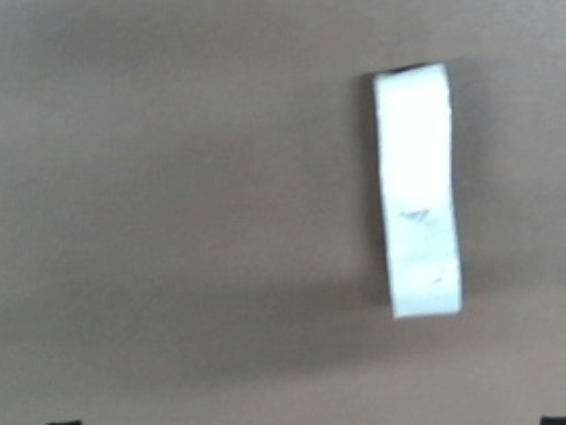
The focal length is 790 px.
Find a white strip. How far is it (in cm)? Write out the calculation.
Pixel: (413, 105)
Opposite edges: (411, 70), (426, 314)
Size in pixels = sqrt((426 - 411)**2 + (314 - 70)**2) = 244 px
Actual size ~ 6.9 cm
Distance from the camera = focal length * actual size / size in pixels = 790 * 6.9 / 244 = 22.3 cm
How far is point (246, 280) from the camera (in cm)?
23.7
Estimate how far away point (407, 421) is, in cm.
24.8
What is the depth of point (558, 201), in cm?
22.9
